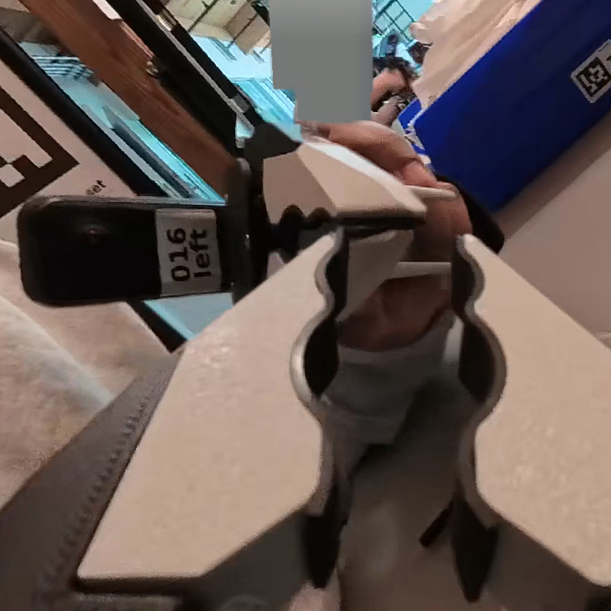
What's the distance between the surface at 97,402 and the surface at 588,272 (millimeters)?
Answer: 249 mm
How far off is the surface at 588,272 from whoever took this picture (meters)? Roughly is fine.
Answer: 0.29 m
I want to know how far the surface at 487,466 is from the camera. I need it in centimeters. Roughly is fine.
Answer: 7 cm
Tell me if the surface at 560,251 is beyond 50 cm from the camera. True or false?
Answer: false
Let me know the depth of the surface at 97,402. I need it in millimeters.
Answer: 300 mm
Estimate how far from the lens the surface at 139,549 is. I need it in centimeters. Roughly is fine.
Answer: 7 cm
